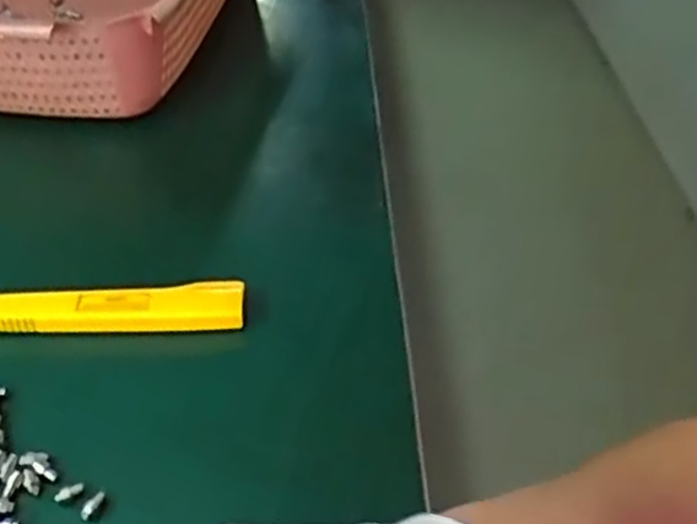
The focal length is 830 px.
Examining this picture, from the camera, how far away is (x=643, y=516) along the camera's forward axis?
0.924 feet

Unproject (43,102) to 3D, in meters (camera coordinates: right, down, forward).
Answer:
(-0.164, -0.086, 0.434)

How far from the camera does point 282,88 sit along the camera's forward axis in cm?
49.3

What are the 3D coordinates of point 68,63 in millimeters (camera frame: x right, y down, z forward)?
(-143, -101, 413)

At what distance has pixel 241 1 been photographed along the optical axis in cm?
57.0

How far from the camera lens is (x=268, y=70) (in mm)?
503

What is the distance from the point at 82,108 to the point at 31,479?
226 mm

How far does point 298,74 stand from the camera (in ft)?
1.665

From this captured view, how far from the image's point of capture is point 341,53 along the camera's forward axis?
51.2cm

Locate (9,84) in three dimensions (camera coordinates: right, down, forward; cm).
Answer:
(-17.9, -9.4, 42.5)

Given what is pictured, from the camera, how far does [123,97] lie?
434 mm

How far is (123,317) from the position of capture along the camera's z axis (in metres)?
0.328

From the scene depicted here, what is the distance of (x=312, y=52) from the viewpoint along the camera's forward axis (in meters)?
0.522
